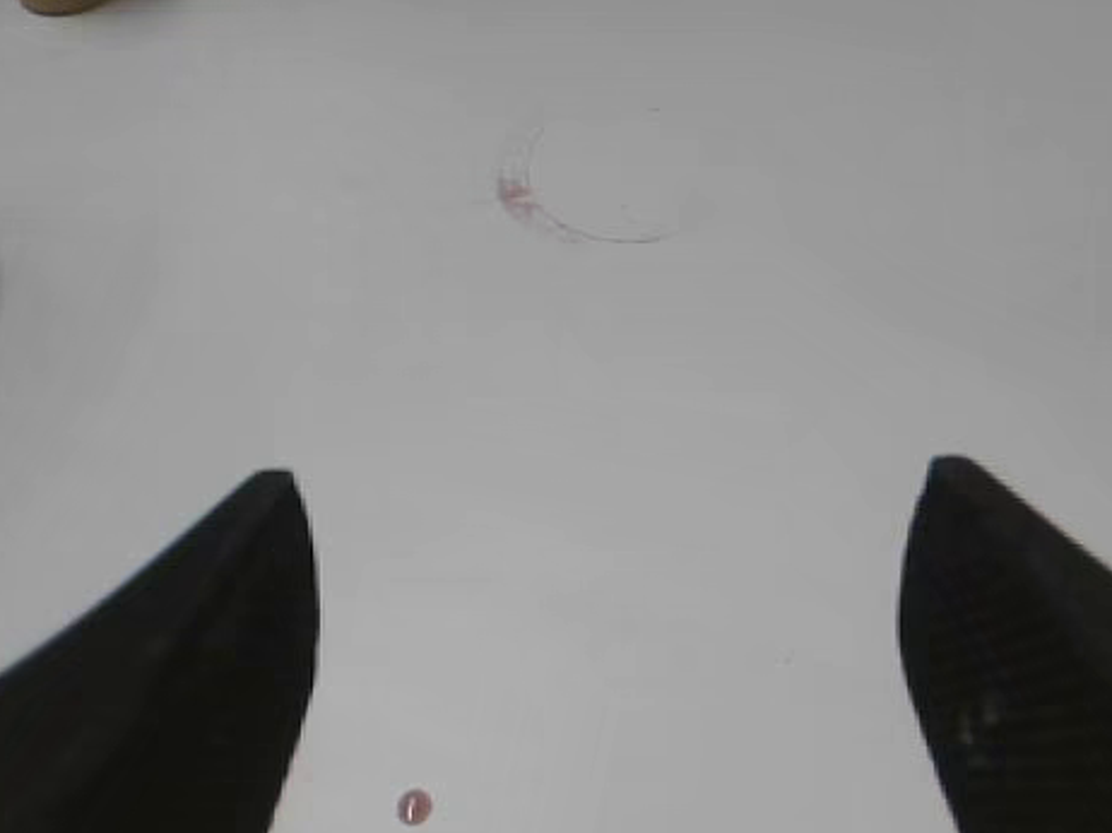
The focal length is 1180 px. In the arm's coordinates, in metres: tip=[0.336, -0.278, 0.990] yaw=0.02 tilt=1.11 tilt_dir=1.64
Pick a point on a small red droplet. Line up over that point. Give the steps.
Small red droplet: pixel (417, 810)
Where the gripper would land: below the picture
Offset right in the picture ≈ -0.069 m
Offset up in the picture ≈ 0.040 m
Picture right, in the arm's axes = (cos(yaw), sin(yaw)) = (cos(0.02), sin(0.02)) = (1.000, 0.020)
Picture up, in the arm's axes = (-sin(yaw), cos(yaw)) = (-0.020, 1.000)
Move = offset right · picture right + offset up · picture up = -0.069 · (1.000, 0.020) + 0.040 · (-0.020, 1.000) = (-0.070, 0.039) m
Goal = tip + move = (0.336, -0.278) + (-0.070, 0.039) = (0.266, -0.239) m
Length of the move = √((-0.070)² + 0.039²) = 0.080 m
Already lined up (within 0.02 m)? 0.080 ≥ 0.02, so no
